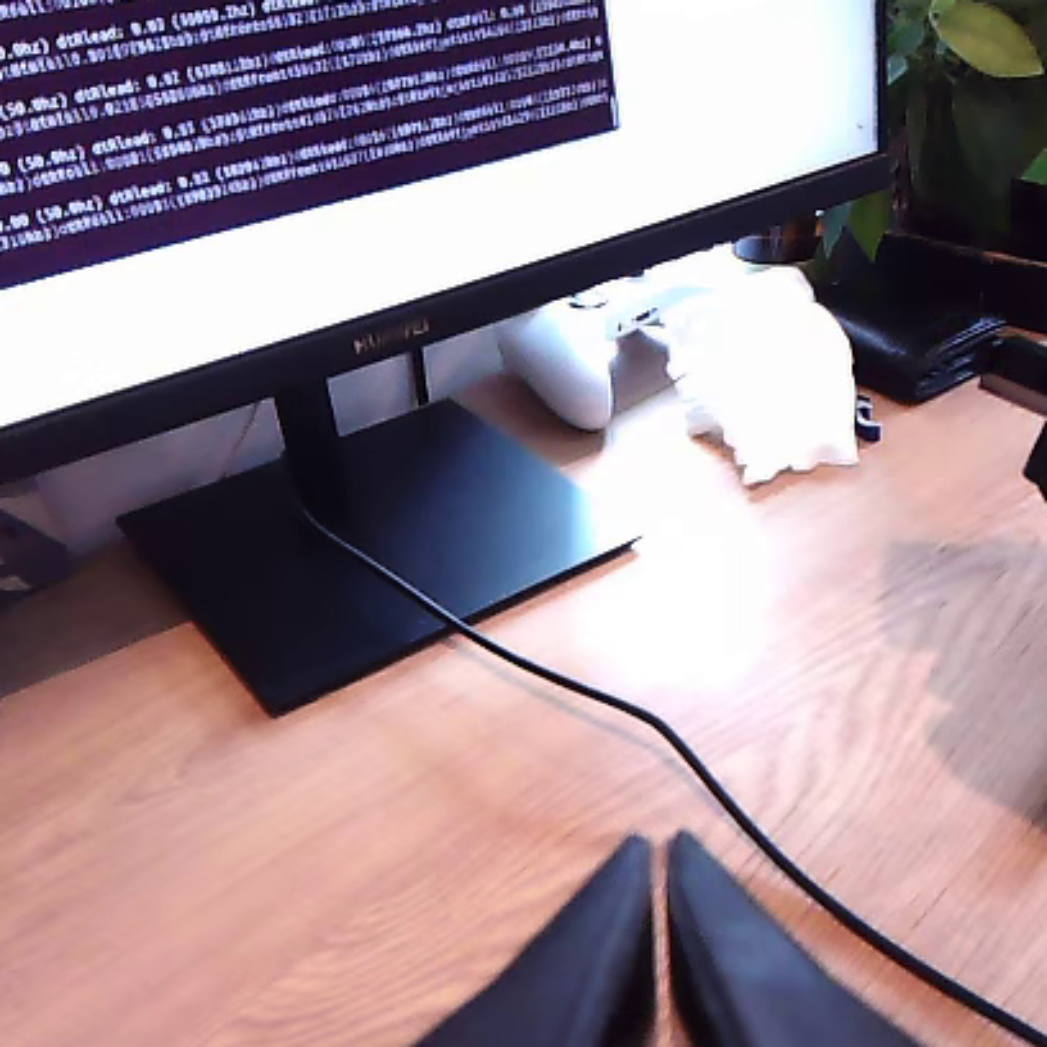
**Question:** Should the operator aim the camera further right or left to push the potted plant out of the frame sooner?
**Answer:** left

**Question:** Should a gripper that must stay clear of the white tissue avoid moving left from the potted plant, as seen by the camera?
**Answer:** yes

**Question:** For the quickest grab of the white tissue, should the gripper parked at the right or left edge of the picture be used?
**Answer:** right

